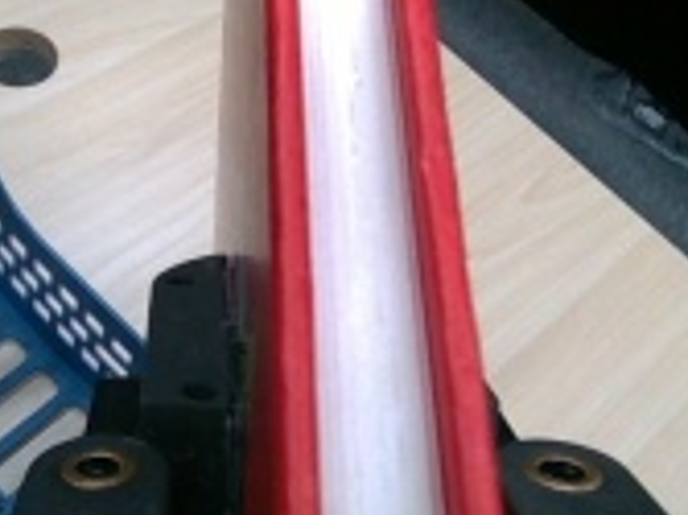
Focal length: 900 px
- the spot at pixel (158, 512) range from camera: 7.0 cm.
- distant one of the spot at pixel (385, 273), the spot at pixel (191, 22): The spot at pixel (191, 22).
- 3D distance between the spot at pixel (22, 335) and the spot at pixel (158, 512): 39.0 cm.
